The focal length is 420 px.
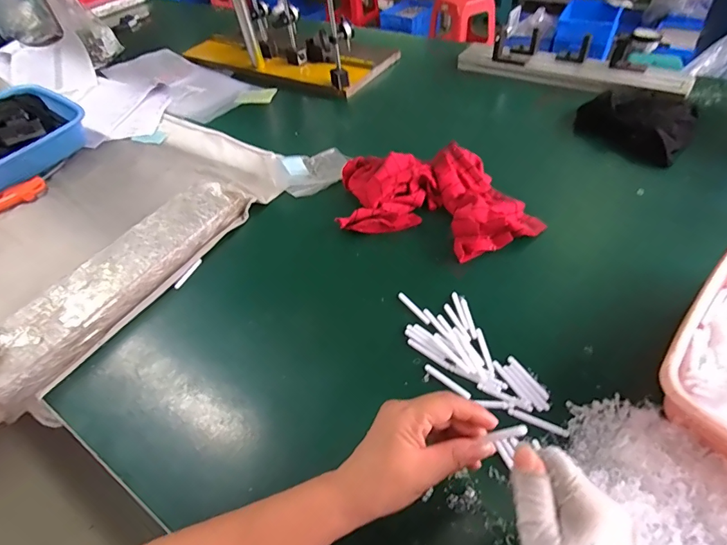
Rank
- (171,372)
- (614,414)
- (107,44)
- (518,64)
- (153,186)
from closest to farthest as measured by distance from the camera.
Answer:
(614,414)
(171,372)
(153,186)
(518,64)
(107,44)

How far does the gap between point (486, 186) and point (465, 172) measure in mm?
42

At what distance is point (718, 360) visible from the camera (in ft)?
1.346

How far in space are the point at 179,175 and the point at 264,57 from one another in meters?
0.507

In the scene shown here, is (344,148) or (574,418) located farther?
(344,148)

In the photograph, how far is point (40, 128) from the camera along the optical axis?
0.841 m

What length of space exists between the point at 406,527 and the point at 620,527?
0.586 ft

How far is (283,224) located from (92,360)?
325mm

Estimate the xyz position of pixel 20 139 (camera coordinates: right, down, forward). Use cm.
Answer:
(-65.0, -25.2, 80.0)

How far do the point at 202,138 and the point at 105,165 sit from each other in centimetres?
19.6

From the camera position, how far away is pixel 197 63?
113.1 centimetres

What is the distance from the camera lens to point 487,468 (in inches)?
16.01

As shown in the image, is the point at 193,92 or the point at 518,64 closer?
the point at 518,64

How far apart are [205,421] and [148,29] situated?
5.358 feet

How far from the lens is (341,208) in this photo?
71.1 cm

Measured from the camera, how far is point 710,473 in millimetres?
364

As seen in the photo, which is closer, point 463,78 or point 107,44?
point 463,78

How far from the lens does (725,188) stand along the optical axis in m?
0.658

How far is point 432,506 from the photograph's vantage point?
0.390 metres

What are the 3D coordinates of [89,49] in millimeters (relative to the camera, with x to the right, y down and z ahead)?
(-778, -631, 1198)

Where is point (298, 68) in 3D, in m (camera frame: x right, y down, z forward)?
(-0.167, -0.526, 1.089)

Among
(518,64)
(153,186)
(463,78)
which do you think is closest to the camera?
(153,186)

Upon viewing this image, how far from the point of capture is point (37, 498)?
4.576 ft
